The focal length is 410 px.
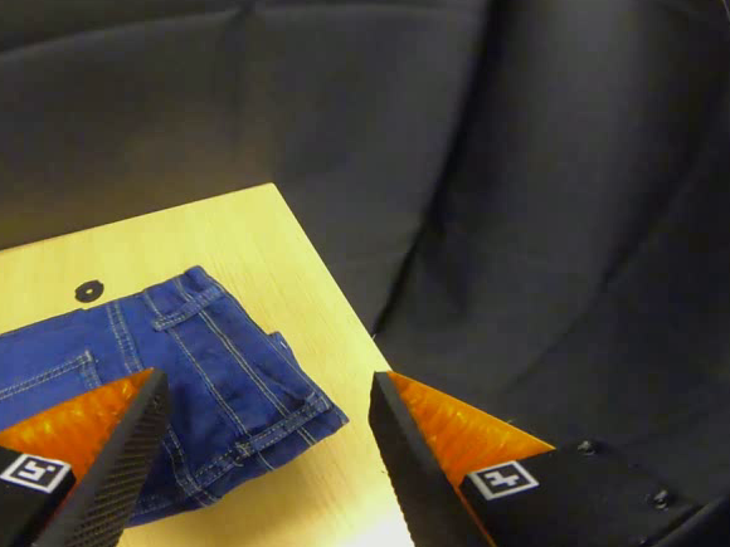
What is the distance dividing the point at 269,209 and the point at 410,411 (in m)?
0.281

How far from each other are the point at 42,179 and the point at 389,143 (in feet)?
1.085

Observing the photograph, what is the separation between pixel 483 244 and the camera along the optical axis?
46.4 centimetres

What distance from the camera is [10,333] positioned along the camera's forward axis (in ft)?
0.661

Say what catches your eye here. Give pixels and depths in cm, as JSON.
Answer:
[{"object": "table", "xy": [215, 253], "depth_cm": 31.4}]

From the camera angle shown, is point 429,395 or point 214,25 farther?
point 214,25

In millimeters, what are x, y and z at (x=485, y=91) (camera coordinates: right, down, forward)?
(134, -201, 363)

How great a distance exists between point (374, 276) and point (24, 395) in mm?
454

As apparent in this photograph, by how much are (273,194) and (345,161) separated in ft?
0.270

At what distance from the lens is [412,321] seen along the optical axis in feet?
2.040

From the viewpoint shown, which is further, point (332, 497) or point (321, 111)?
point (321, 111)

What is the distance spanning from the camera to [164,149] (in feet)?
0.918

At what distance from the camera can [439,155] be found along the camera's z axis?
434 millimetres

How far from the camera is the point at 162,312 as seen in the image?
0.239 metres

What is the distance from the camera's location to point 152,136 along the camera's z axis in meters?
0.263

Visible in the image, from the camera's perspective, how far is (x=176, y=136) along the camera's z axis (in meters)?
0.275

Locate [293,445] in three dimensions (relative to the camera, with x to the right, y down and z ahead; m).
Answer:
(-0.033, 0.109, 0.202)
